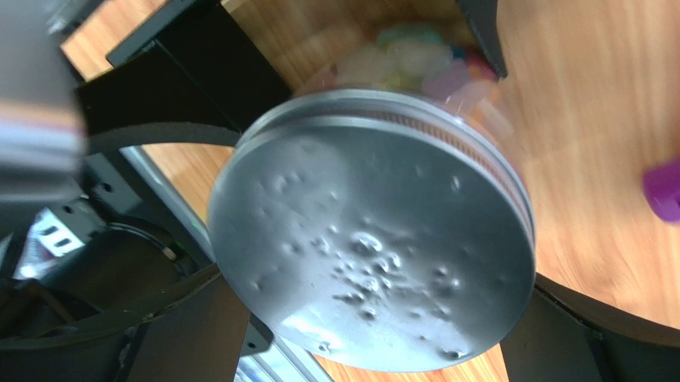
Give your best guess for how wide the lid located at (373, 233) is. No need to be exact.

3 inches wide.

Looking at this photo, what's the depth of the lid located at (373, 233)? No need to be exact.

Looks like 4 inches.

